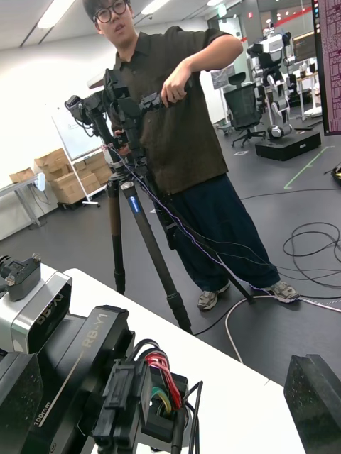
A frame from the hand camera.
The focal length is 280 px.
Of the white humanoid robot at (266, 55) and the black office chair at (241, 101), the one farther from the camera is the black office chair.
